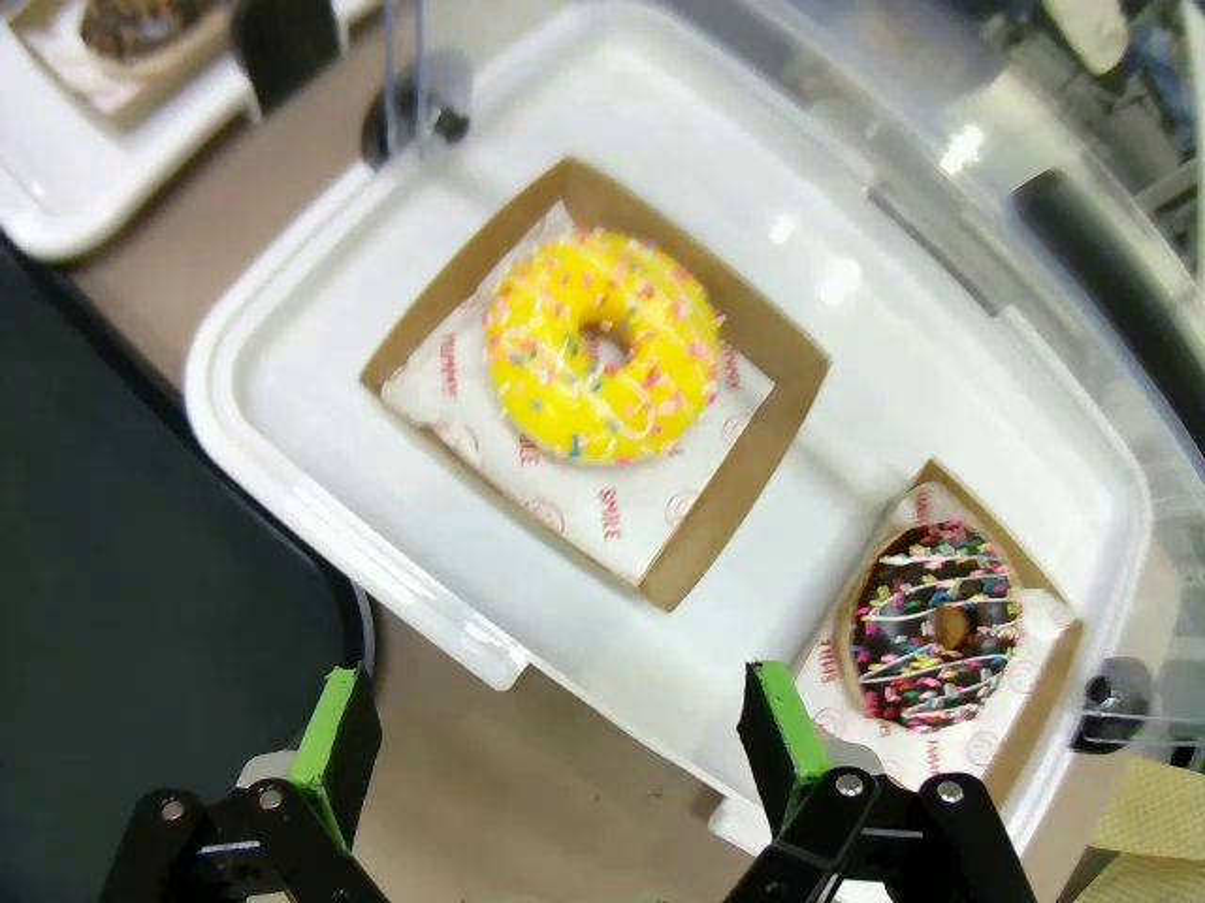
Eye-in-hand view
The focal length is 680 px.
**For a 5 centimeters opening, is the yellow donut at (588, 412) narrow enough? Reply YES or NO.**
NO

